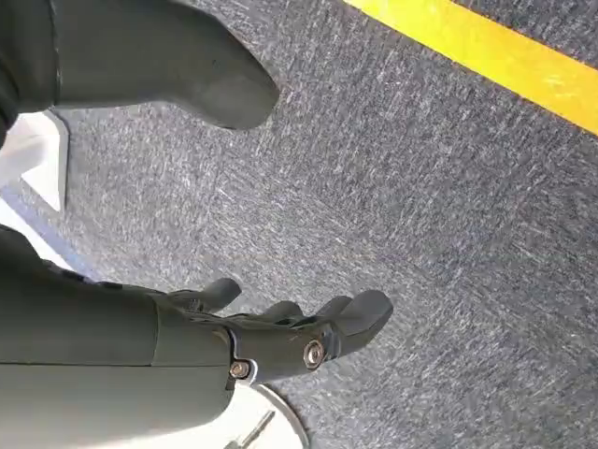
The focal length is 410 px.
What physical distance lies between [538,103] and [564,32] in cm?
8.2

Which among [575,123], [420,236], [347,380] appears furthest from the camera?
[347,380]

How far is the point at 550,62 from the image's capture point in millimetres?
502

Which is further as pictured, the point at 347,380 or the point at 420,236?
the point at 347,380

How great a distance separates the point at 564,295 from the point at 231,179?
615 millimetres

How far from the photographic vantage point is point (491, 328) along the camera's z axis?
26.88 inches

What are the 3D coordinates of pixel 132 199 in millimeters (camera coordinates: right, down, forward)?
(-443, -66, 1052)

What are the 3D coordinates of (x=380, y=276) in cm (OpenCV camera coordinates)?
(15.0, 9.6, 75.3)

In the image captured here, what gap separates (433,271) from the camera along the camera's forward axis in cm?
69.5

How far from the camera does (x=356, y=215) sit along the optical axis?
2.380 feet

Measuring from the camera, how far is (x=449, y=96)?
1.877ft

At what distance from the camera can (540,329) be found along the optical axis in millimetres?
642

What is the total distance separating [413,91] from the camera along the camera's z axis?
0.593 meters

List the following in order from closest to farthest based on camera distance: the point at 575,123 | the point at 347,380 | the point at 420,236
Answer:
the point at 575,123, the point at 420,236, the point at 347,380

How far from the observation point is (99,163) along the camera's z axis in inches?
41.69

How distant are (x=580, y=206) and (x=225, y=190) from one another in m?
0.619

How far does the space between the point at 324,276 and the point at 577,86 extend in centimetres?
50.8

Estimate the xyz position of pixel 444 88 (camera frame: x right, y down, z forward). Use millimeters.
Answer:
(201, -189, 571)

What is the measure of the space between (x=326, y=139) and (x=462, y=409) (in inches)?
22.60

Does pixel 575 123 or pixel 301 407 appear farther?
pixel 301 407

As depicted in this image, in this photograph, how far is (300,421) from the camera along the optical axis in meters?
1.080

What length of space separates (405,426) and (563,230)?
1.808ft

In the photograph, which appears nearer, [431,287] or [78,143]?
[431,287]
